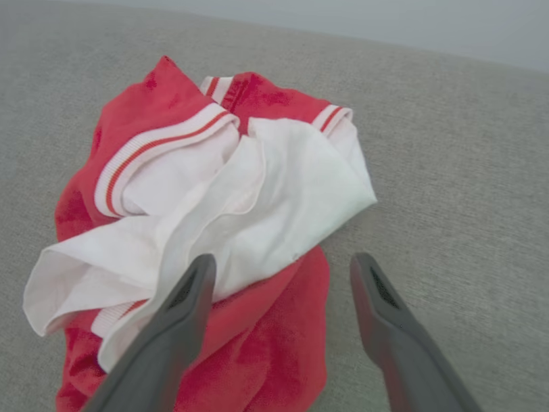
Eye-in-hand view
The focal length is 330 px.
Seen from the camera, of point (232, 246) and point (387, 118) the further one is point (387, 118).
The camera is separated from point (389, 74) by 279 millimetres.
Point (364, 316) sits 89 millimetres from the camera.
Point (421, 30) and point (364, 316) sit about 439 millimetres from each other.
